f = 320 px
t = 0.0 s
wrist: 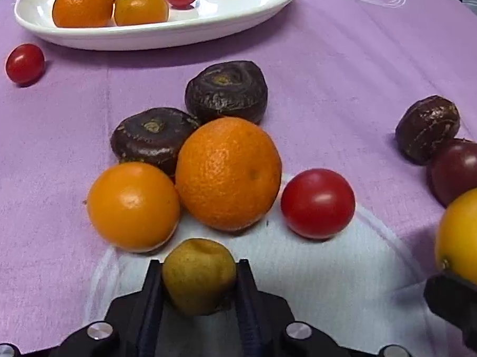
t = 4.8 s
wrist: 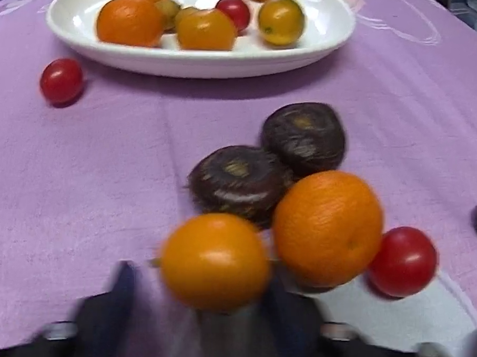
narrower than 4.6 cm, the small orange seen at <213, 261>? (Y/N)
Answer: Y.
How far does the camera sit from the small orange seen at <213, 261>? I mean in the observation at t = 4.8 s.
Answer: Approximately 10 cm.
